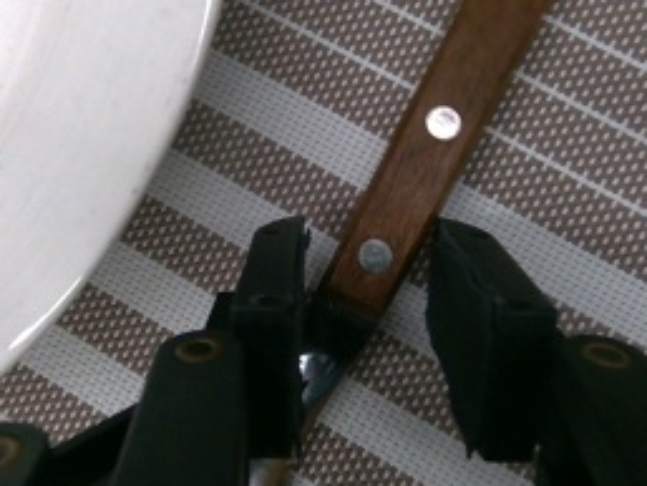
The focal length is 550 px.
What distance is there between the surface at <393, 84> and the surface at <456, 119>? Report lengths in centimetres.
2.8
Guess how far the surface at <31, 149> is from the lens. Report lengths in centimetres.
8.9
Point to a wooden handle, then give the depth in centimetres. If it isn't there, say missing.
<449, 81>, 9.0cm
